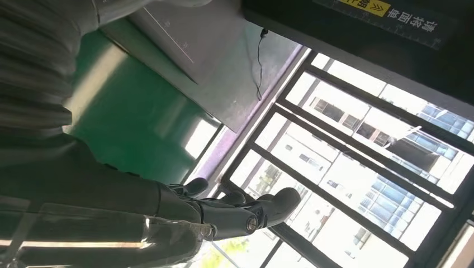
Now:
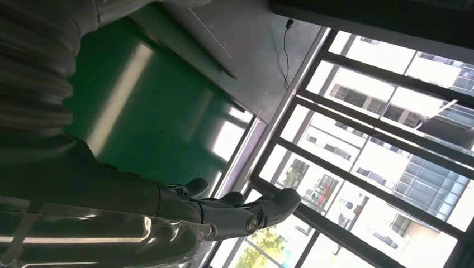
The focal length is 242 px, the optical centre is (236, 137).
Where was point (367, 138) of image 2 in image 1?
[339, 152]
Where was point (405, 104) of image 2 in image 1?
[376, 124]
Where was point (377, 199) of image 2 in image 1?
[340, 212]
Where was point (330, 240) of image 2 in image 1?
[291, 248]
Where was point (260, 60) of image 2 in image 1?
[229, 67]
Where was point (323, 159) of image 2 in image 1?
[294, 169]
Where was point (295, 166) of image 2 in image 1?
[269, 171]
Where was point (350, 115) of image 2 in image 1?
[324, 129]
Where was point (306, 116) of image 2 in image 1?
[283, 125]
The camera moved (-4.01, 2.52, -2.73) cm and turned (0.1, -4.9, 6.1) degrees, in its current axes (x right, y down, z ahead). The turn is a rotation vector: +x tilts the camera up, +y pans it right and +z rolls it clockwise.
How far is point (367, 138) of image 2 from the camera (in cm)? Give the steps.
Match in image 1: (339, 152)
Lens distortion: small
Corrected for the turn = (339, 152) rotated by (-0.1, 4.9, -6.1) degrees = (366, 140)
Parallax in y = 140 - 138 = 2 px, too small to triangulate
Depth ~ 209.0 cm
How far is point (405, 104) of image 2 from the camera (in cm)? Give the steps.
Match in image 1: (376, 124)
Lens distortion: small
Corrected for the turn = (376, 124) rotated by (-0.1, 4.9, -6.1) degrees = (403, 107)
Parallax in y = 107 - 104 = 3 px, too small to triangulate
Depth ~ 200.8 cm
